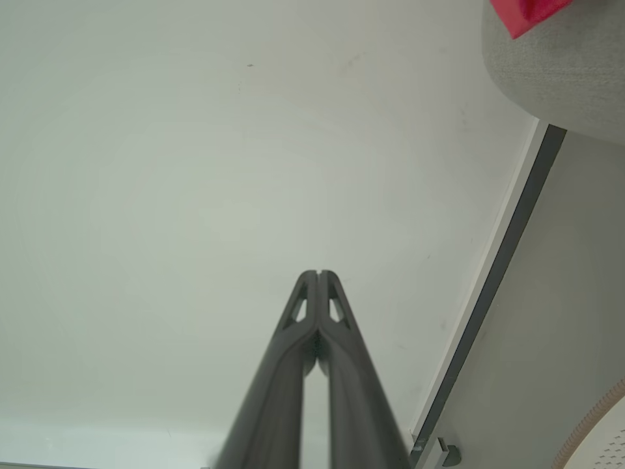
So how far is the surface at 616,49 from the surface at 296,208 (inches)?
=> 20.4 in
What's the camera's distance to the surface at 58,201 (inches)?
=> 24.7 in
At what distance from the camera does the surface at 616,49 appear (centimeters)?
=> 17.6 cm
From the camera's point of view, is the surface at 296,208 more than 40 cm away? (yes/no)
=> Yes
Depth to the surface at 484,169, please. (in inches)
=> 24.5 in
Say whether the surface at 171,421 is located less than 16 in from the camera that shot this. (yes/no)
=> No
